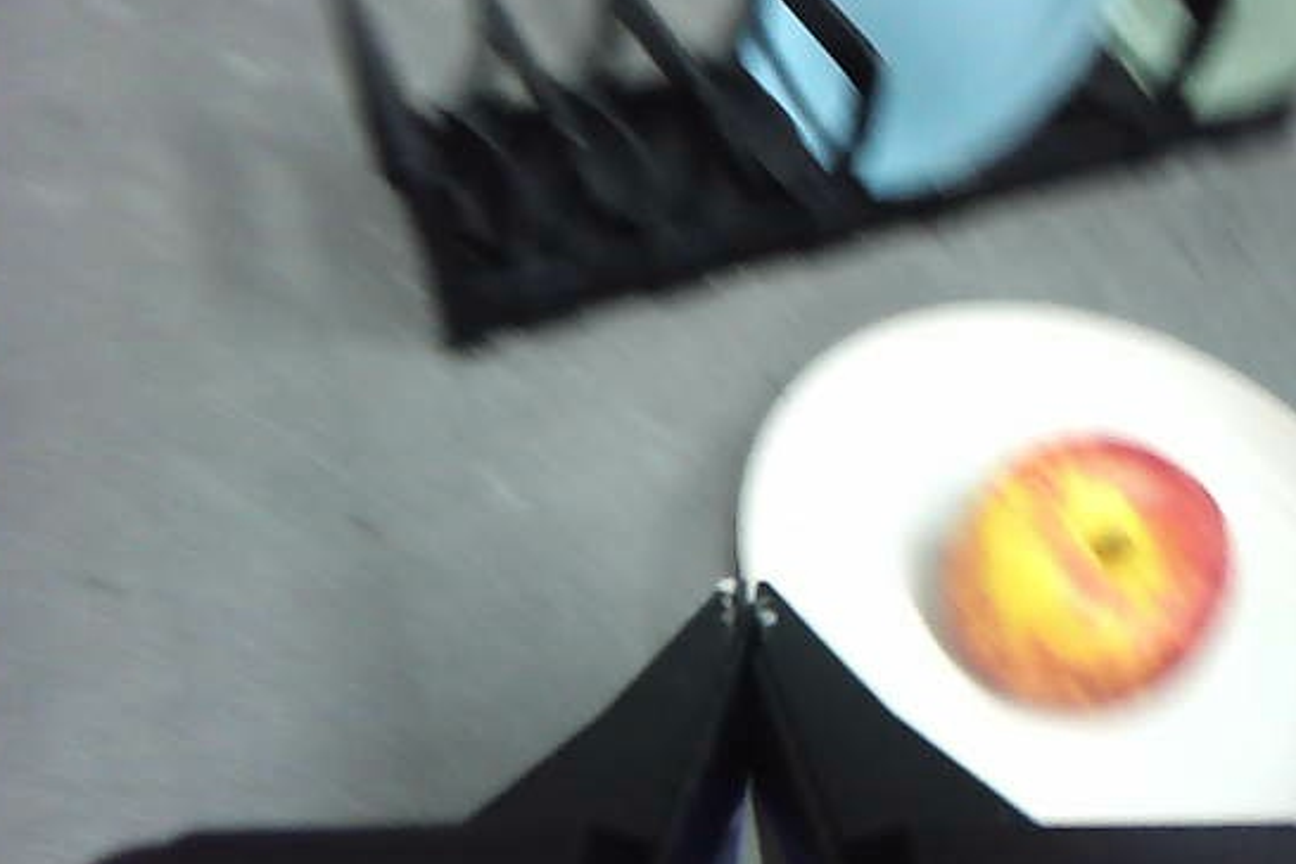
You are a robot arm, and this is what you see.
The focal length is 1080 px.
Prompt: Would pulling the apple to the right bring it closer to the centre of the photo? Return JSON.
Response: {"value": "no"}

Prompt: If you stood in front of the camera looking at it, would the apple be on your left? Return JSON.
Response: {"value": "yes"}

